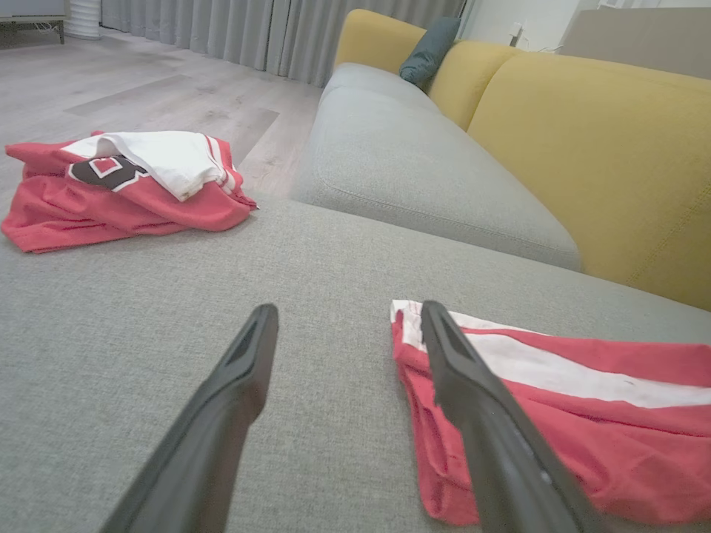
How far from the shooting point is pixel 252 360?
3.14 inches

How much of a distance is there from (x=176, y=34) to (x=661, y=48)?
3576 millimetres

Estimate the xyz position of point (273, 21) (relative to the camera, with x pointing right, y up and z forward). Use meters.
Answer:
(-0.716, 2.151, 3.188)

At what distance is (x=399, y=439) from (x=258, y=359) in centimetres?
14.5

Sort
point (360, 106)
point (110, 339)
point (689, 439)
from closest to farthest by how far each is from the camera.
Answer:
point (110, 339) < point (689, 439) < point (360, 106)

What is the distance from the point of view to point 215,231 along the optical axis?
318 millimetres

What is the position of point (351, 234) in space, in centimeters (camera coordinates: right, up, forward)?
(-0.4, 3.4, 38.8)

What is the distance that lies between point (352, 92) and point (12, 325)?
1327mm

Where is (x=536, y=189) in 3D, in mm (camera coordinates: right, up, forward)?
(473, 202, 959)

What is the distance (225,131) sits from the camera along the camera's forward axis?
1.70 m

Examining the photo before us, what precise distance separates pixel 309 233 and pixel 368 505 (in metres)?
0.25

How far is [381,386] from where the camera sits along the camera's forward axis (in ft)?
0.73

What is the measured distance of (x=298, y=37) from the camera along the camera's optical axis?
10.703 ft

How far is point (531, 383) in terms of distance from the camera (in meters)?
0.24

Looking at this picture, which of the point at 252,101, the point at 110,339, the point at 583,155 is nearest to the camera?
the point at 110,339

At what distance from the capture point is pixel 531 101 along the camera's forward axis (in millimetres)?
1116

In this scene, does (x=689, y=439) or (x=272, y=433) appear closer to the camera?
(x=272, y=433)

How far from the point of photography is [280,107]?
2.37 meters

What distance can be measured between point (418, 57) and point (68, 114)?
187.6 cm

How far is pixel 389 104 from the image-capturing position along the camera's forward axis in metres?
1.28

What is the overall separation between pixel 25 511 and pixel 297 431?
0.12 m

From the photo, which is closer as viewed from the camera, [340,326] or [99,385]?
[99,385]

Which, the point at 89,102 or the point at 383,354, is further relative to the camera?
the point at 89,102
